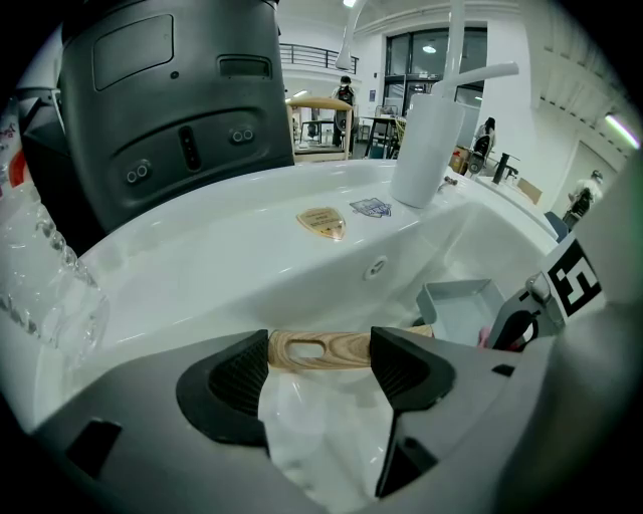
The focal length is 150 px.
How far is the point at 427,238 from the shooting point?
0.163 metres

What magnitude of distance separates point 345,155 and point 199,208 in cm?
103.1

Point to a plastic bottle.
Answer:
(34,271)

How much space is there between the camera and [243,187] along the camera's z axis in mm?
116

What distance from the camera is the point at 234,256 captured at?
93 mm

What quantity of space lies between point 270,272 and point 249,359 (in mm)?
49

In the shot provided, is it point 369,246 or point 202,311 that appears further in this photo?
point 369,246

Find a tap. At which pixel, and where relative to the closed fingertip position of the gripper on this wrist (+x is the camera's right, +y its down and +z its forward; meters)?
(429,142), offset (0.092, -0.162, -0.005)

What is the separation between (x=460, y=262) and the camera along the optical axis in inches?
10.19

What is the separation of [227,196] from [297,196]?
6.3 cm

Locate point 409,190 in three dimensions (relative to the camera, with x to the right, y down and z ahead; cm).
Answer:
(9.1, -7.2, 14.1)

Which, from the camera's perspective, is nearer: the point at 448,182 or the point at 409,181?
the point at 409,181

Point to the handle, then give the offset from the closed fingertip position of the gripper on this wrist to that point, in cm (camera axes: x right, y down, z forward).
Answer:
(319, 351), offset (-1.0, 0.7, -2.3)

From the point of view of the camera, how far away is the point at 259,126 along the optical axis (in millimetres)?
278

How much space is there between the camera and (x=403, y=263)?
16.1 cm

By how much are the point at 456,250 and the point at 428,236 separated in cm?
18.3

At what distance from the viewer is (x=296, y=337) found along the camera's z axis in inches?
3.49

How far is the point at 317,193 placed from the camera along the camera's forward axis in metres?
0.145

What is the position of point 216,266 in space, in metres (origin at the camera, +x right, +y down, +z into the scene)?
(-0.069, 0.006, 0.086)

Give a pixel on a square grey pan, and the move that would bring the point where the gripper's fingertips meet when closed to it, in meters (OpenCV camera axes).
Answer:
(460, 304), offset (0.220, 0.026, 0.086)

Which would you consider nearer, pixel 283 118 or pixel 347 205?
pixel 347 205
